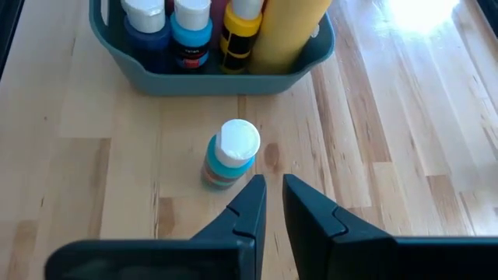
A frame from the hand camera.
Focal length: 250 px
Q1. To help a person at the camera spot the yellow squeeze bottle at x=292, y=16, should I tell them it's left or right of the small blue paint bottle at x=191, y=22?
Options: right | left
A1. right

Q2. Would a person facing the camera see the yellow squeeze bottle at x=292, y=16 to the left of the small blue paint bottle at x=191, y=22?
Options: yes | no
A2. yes

